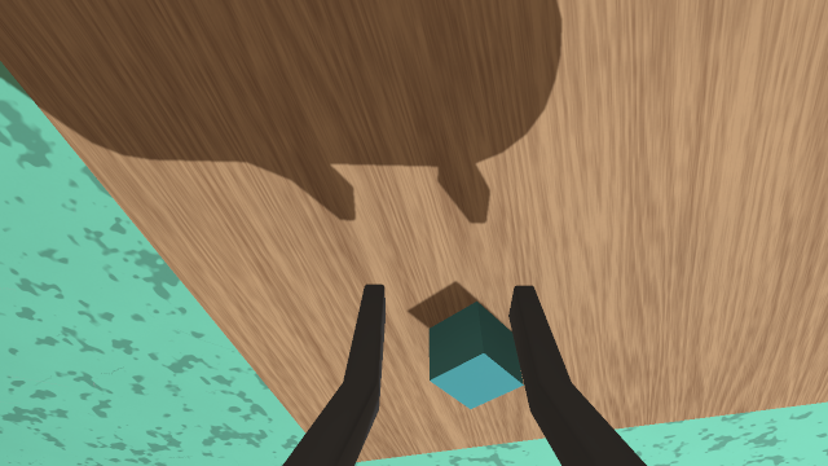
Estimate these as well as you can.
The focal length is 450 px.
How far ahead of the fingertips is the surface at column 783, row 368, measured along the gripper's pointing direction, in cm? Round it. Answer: 3 centimeters
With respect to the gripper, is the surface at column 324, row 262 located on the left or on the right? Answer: left
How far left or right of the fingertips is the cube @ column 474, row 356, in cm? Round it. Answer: 1 centimeter to the right
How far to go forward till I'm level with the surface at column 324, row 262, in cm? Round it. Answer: 3 centimeters
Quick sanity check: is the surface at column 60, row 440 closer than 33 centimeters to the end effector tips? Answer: yes
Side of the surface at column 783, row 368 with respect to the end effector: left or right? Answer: right
